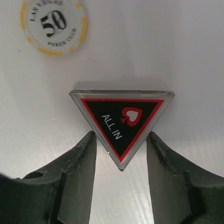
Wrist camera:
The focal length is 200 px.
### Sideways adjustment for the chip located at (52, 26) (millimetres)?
left by 45 millimetres

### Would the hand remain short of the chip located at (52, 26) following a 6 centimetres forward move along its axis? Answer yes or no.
no

